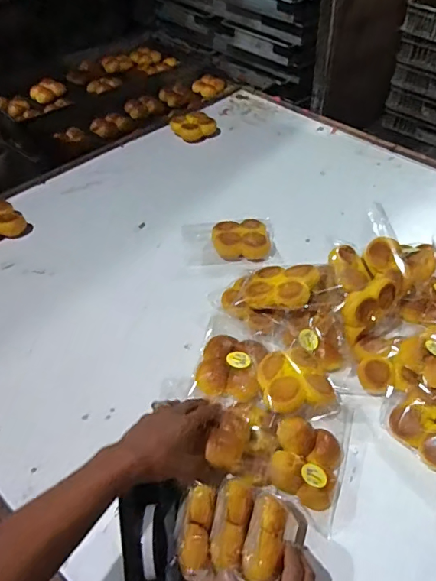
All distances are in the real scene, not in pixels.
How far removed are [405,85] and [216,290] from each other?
126.2 cm

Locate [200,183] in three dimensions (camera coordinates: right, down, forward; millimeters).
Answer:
(-42, -262, 1175)

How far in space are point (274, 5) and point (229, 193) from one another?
2.771 feet

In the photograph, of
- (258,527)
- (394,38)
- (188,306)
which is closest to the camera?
(258,527)

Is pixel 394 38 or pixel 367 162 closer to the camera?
pixel 367 162

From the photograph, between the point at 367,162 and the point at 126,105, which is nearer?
the point at 367,162

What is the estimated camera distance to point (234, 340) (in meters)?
0.790

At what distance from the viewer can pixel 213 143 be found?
129.6 cm

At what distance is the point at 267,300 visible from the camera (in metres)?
0.785

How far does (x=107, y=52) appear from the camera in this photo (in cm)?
193.8

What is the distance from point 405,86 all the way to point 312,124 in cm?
59.0

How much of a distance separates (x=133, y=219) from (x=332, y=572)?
0.794 metres

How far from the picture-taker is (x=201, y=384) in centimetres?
74.4

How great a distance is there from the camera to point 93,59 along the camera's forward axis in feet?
6.280

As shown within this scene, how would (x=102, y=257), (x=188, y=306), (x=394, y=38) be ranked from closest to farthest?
1. (x=188, y=306)
2. (x=102, y=257)
3. (x=394, y=38)

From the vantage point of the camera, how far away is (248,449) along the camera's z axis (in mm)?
652

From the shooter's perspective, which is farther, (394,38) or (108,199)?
(394,38)

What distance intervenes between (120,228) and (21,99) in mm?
980

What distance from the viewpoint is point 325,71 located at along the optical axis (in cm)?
152.3

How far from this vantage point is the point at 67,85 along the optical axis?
180.9 cm

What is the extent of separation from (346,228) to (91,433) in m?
0.662

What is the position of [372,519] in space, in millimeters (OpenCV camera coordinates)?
(215, 320, 613)

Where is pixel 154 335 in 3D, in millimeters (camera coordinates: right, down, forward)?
(-112, 82, 842)
